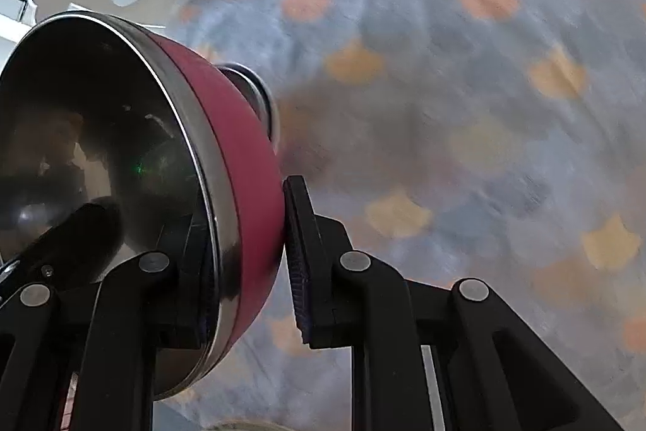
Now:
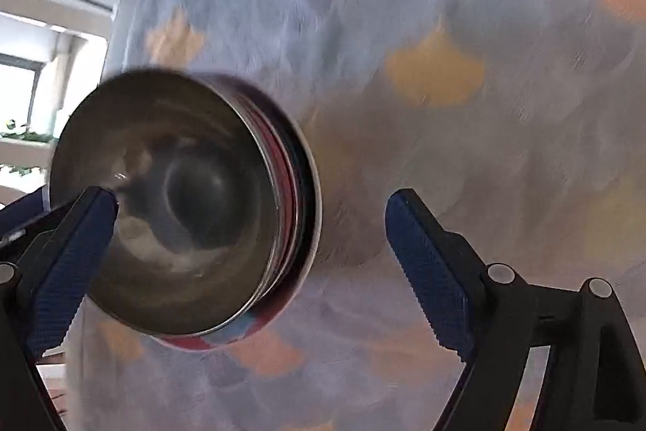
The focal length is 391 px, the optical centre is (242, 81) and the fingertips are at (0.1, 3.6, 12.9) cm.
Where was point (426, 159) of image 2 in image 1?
[349, 115]
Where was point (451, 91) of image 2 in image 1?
[363, 76]
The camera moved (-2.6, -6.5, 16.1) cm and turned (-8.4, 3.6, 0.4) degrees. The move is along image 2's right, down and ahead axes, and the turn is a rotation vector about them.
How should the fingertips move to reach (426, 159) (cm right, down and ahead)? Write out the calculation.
Match in image 1: (349, 115)
Lens distortion: too large to triangulate
Depth ~ 20.6 cm
Right of the camera ~ 10.7 cm
Down from the camera ~ 4.5 cm
From the fingertips = (right, down, depth) - fingertips = (10.7, 4.5, 20.6) - (0.1, 3.6, 12.9) = (10.6, 0.9, 7.7) cm
Between the fingers? no
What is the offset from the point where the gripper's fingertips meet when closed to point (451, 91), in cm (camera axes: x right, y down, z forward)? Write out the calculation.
Match in image 1: (363, 76)
Lens distortion: too large to triangulate
Depth ~ 20.1 cm
Right of the camera ~ 11.9 cm
Down from the camera ~ 0.6 cm
From the fingertips = (right, down, depth) - fingertips = (11.9, 0.6, 20.1) - (0.1, 3.6, 12.9) = (11.8, -3.0, 7.2) cm
Between the fingers? no
